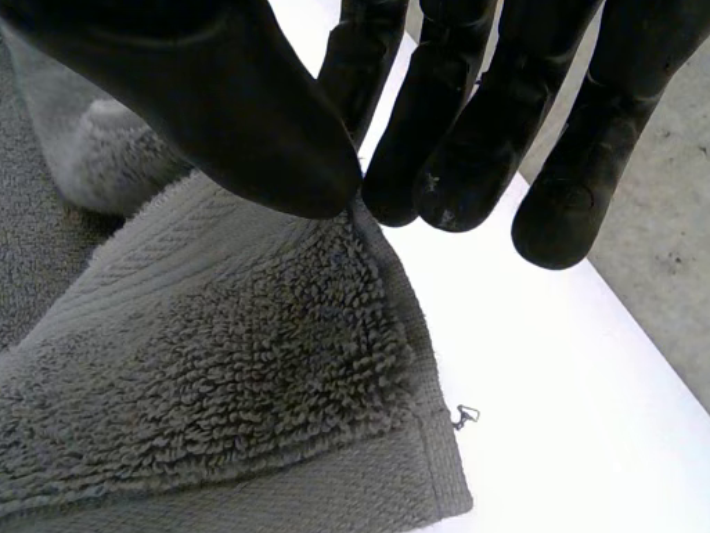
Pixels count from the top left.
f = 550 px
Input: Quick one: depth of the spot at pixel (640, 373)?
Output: 53.4 cm
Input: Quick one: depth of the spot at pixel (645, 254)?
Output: 59.1 cm
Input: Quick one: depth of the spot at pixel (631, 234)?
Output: 59.8 cm
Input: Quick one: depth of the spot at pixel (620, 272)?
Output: 61.1 cm
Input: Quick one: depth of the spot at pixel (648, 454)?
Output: 45.1 cm
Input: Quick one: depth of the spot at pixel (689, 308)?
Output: 56.7 cm
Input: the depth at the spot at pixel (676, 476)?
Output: 45.5 cm
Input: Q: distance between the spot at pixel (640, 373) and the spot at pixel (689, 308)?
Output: 10.2 cm
